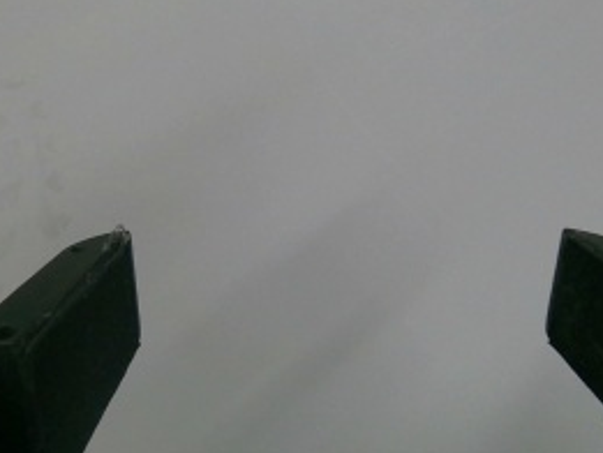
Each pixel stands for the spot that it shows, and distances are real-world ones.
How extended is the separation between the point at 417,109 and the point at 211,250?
0.114 metres

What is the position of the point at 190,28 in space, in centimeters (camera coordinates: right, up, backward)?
(-5.9, 10.5, -26.3)

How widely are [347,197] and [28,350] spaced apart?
16.0 cm

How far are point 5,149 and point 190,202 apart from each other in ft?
0.318

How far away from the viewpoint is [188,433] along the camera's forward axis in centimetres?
16.9

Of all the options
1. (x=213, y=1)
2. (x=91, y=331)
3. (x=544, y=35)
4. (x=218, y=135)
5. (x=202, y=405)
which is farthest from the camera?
(x=213, y=1)

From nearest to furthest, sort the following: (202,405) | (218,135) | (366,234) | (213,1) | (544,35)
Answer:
(202,405), (366,234), (218,135), (544,35), (213,1)

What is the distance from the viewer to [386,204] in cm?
20.9

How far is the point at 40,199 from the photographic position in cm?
21.7

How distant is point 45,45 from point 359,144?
6.98 inches

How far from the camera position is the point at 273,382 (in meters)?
0.176

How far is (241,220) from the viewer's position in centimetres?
20.8

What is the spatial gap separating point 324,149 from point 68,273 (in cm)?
15.7

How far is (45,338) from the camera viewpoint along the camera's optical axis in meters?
0.066

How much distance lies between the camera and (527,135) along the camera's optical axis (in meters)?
0.223

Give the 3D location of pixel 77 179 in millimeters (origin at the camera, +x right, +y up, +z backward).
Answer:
(-100, 21, -221)

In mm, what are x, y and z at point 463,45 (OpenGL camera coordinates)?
(80, 90, -250)

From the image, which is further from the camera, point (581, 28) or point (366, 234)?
point (581, 28)

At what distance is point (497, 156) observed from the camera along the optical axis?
0.716 ft

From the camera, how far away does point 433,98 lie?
0.771 ft

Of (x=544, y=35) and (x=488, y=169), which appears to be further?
(x=544, y=35)

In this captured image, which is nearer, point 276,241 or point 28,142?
point 276,241
